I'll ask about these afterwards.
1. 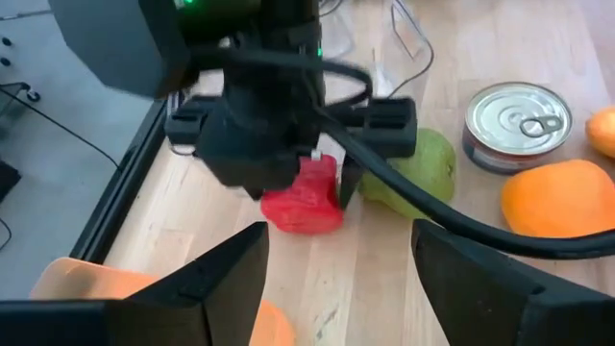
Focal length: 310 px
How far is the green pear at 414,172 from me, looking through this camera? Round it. 26cm.
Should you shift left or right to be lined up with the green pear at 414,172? Right.
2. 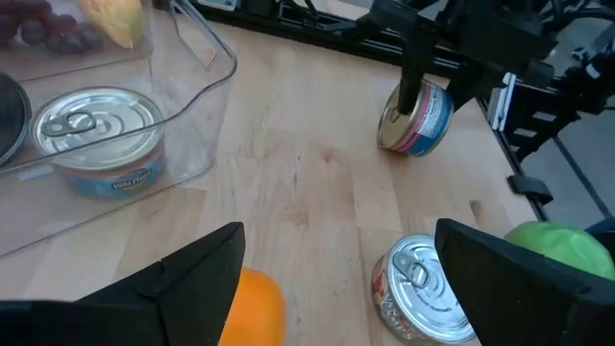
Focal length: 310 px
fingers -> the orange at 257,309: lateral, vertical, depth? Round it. 4cm left, 7cm down, 3cm forward.
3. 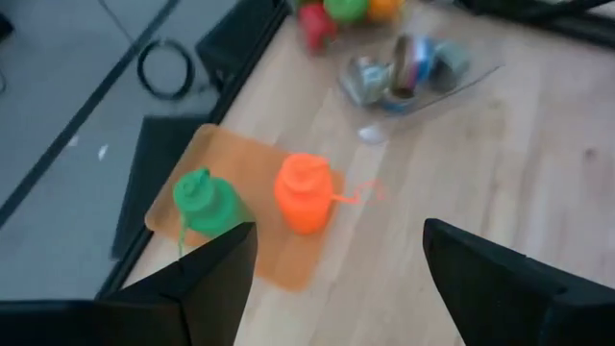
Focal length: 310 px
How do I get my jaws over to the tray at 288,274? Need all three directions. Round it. 4cm left, 24cm down, 29cm forward.
